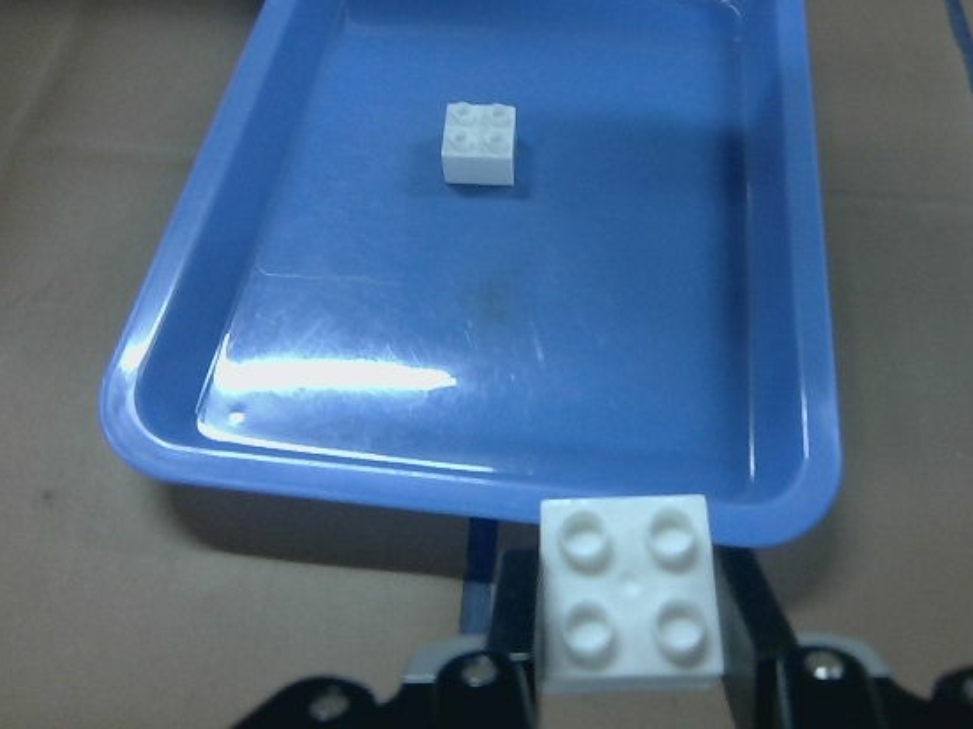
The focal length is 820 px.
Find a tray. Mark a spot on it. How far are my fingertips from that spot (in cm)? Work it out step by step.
Where the fingertips would meet: at (629, 606), depth ≈ 16.0 cm
Tray: at (357, 330), depth ≈ 34.0 cm
Ahead = object depth - fingertip depth = 34.0 - 16.0 = 18.0 cm
Right of the fingertips ≈ -10.1 cm
Down from the fingertips ≈ -4.7 cm
Total distance = √(ahead² + right² + down²) = √(18.0² + (-10.1)² + (-4.7)²) = 21.2 cm
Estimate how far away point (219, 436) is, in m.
0.312
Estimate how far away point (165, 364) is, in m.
0.302
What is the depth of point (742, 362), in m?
0.339
